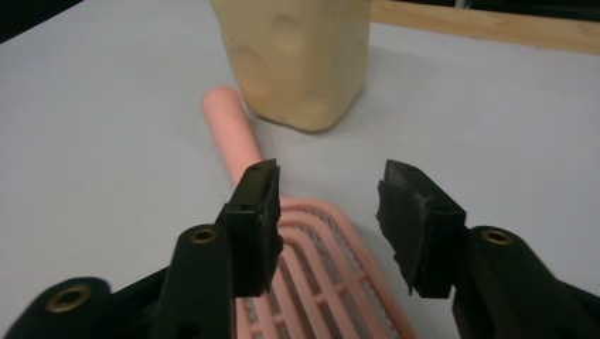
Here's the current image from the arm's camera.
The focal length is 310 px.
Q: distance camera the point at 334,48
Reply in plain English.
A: In this image, the depth of the point at 334,48 is roughly 18.2 centimetres.
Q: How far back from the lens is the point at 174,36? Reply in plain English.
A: Relative to the camera, the point at 174,36 sits at a depth of 36.4 centimetres.
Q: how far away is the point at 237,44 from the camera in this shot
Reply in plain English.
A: The point at 237,44 has a depth from the camera of 19.3 centimetres.
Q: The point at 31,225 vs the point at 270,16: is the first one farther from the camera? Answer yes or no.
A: Yes
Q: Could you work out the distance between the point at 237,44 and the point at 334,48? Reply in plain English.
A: The 3D distance between the point at 237,44 and the point at 334,48 comes to 6.2 centimetres.
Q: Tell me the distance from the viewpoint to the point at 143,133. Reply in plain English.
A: In this image, the depth of the point at 143,133 is roughly 25.9 centimetres.
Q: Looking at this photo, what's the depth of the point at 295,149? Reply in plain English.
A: The distance between the camera and the point at 295,149 comes out to 22.6 centimetres.
